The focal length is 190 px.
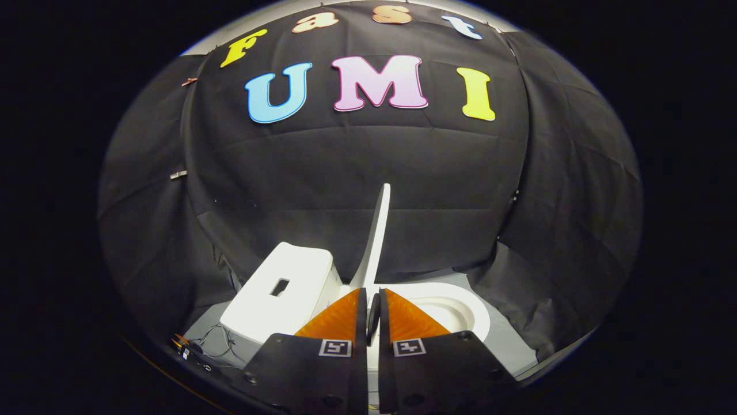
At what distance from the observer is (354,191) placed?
0.807 metres

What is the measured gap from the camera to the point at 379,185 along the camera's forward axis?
2.604 ft

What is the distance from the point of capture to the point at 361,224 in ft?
2.965

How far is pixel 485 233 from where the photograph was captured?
952 mm

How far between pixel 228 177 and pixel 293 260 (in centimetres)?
67.0

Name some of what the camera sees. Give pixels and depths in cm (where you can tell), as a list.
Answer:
- white cistern (288, 288): 39.7 cm
- white bowl (460, 308)
- thin white plastic toilet lid (377, 242)

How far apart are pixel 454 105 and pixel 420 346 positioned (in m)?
0.847

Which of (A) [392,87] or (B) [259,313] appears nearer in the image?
(B) [259,313]

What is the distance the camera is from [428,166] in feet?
2.438

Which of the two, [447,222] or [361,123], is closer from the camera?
[361,123]

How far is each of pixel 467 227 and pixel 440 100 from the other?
0.748 m

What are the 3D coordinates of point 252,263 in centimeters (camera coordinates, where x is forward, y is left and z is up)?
(103.9, 84.6, -41.9)

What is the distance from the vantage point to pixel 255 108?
1.884ft

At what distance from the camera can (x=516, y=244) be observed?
865 millimetres

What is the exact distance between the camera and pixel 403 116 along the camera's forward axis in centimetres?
63.3

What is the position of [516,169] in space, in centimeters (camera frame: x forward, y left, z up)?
(73.7, -75.3, 25.5)

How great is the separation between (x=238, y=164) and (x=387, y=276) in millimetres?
1144

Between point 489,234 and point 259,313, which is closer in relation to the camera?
point 259,313
